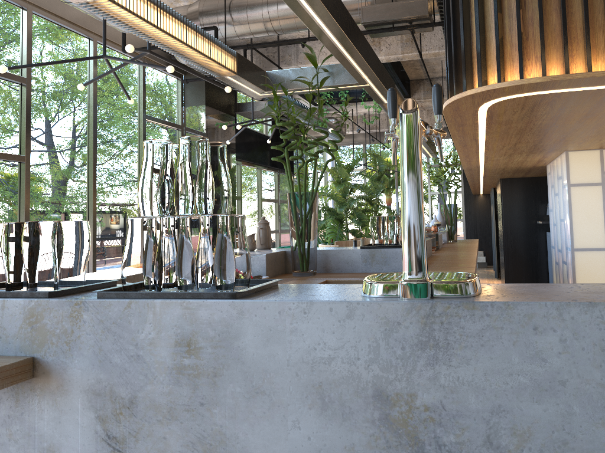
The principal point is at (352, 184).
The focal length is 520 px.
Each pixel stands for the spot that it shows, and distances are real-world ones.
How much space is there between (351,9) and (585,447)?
16.7 feet

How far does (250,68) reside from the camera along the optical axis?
3465 mm

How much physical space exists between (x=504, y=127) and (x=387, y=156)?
12112 mm

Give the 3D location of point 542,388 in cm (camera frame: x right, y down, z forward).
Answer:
(39, 42, 109)

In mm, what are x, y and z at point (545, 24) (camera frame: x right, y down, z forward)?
(971, -808, 2642)

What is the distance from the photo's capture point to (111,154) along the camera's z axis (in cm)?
673

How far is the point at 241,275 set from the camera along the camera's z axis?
1.44 meters

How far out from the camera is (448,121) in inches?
138

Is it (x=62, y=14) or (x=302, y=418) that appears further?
(x=62, y=14)

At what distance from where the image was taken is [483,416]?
3.64 ft

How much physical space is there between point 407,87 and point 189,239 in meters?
10.1

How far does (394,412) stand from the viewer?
3.79ft

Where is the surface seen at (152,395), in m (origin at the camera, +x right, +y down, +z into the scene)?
(-0.49, 0.52, 1.30)

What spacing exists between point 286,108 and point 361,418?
9118mm

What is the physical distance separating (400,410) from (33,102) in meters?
5.81

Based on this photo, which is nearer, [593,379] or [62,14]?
[593,379]

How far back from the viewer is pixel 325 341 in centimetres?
120

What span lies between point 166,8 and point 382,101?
194 cm

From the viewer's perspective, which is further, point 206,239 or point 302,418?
point 206,239

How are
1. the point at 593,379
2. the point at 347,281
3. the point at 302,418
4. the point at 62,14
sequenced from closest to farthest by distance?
1. the point at 593,379
2. the point at 302,418
3. the point at 347,281
4. the point at 62,14

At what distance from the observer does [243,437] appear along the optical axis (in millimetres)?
1235

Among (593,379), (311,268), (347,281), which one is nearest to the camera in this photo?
(593,379)

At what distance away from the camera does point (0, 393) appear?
141cm
